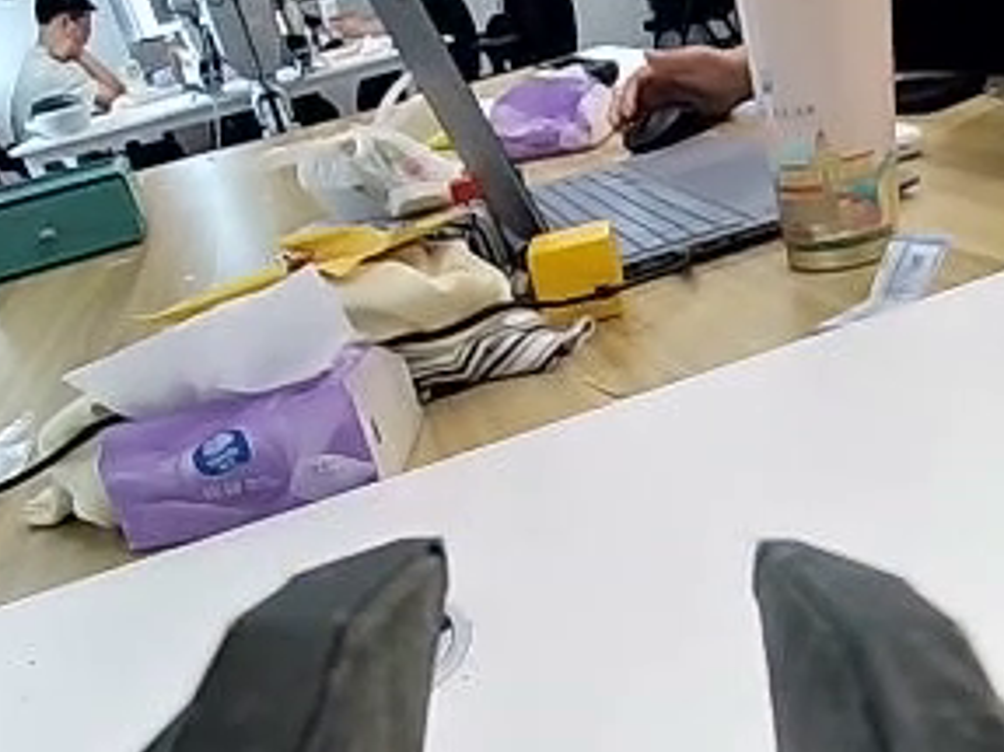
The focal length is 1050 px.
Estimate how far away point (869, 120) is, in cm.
54.6
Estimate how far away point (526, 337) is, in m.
0.537
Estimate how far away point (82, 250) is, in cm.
105.0
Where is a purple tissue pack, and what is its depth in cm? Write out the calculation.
Pixel: (232, 459)
Opposite edges: (111, 499), (413, 397)
Size in pixels = sqrt((413 - 111)^2 + (499 - 397)^2) = 319 px
Actual size: about 13.4 cm
Distance from the camera = focal length * actual size / size in pixels = 1050 * 13.4 / 319 = 44.1 cm
